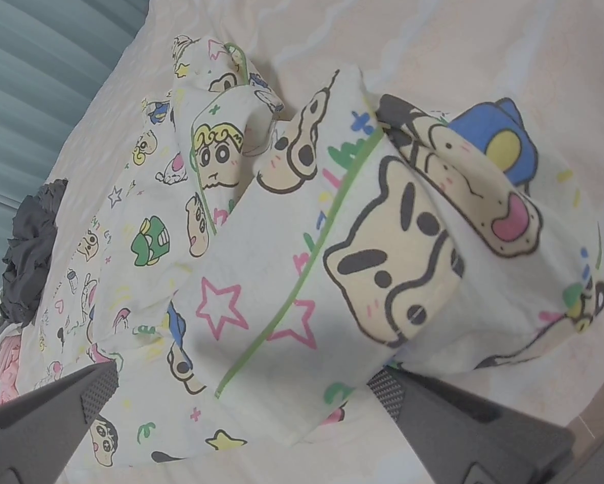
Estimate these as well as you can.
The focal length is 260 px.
### Is the distance from the camera to the point at (x=297, y=327) smaller than the distance from the camera to the point at (x=21, y=129)? Write 1 for yes and 0 for no.
1

### Give an estimate of the distance between the point at (x=351, y=92) and the point at (x=25, y=253). Report lengths in cm.
about 72.4 cm

### Which is further off, the point at (x=220, y=306) or the point at (x=259, y=147)?
the point at (x=259, y=147)

